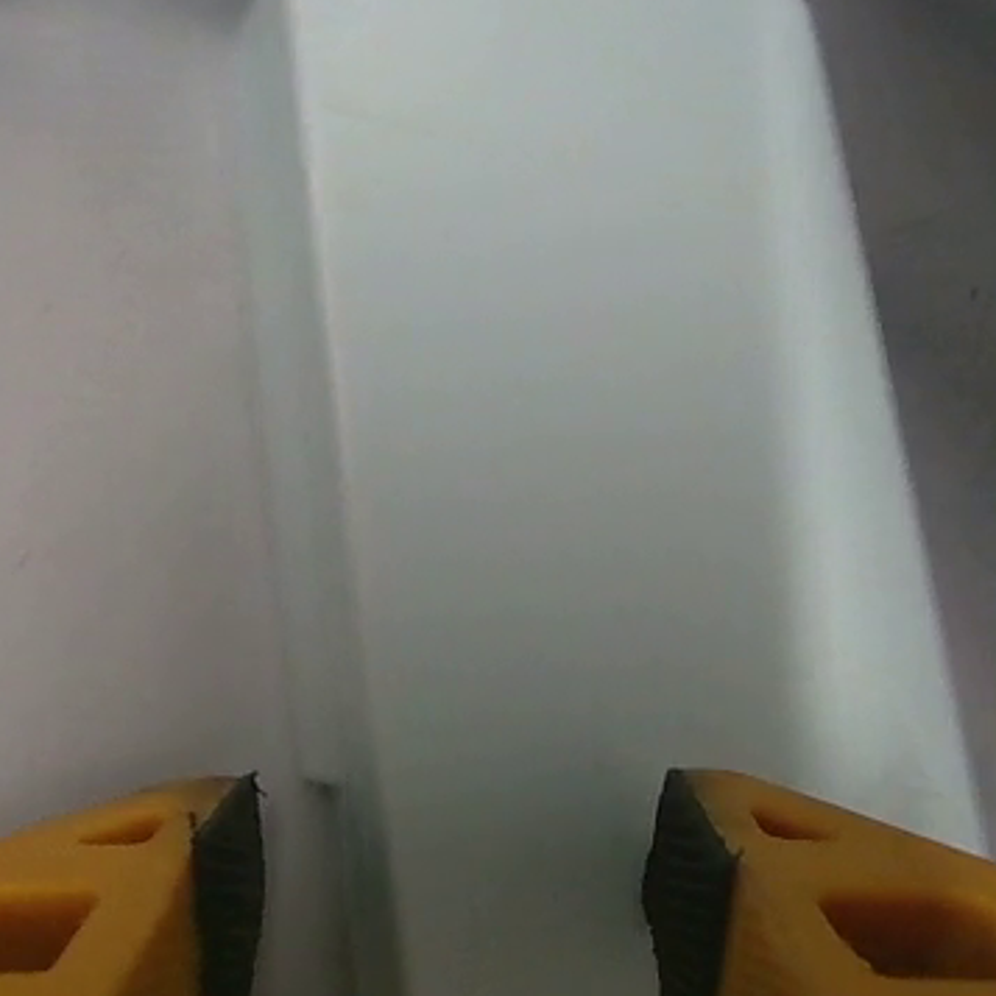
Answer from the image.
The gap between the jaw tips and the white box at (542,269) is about 5 cm.
